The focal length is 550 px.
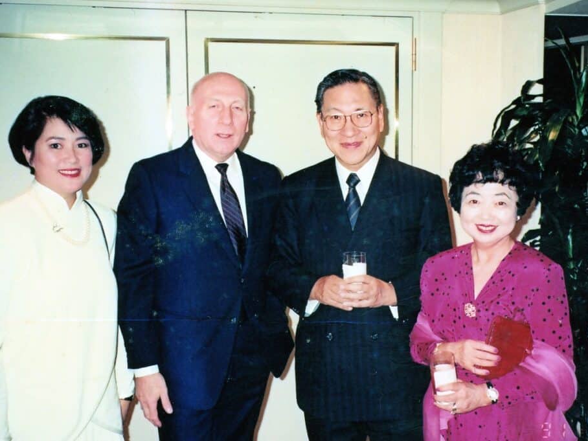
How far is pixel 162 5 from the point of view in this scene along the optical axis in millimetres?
2316

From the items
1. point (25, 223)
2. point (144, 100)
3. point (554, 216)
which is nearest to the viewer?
point (25, 223)

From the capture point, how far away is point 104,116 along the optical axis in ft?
7.69

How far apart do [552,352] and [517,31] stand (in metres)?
1.71

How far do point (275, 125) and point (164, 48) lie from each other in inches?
23.2

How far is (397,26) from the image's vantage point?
253cm

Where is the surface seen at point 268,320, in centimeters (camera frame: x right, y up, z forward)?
(-9, -35, 190)

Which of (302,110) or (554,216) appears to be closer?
(554,216)

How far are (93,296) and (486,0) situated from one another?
85.5 inches

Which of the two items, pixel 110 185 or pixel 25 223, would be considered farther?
pixel 110 185

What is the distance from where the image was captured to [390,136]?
103 inches

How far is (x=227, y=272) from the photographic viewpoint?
180 centimetres

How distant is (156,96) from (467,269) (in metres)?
1.52

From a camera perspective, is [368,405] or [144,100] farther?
[144,100]

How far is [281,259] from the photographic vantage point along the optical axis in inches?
71.5

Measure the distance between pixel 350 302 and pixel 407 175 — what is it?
480 mm

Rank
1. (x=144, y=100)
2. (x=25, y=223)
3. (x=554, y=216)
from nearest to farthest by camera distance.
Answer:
(x=25, y=223) → (x=554, y=216) → (x=144, y=100)

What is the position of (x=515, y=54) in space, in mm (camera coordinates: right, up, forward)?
(1043, 780, 2573)

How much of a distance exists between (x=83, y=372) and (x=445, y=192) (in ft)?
5.80

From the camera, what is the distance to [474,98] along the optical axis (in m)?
2.64

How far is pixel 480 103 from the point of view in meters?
2.65

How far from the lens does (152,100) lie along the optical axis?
7.79 feet

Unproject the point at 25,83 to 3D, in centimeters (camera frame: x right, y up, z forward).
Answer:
(-112, 57, 226)
